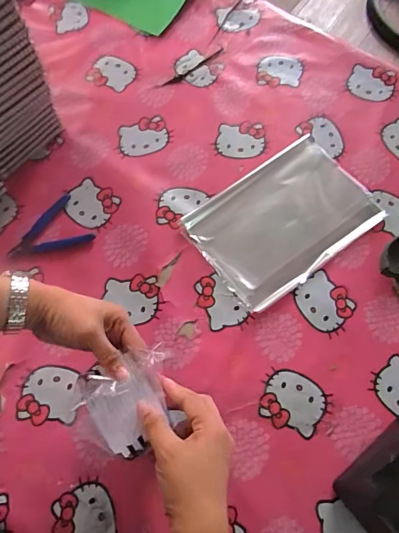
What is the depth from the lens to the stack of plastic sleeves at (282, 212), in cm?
62.8
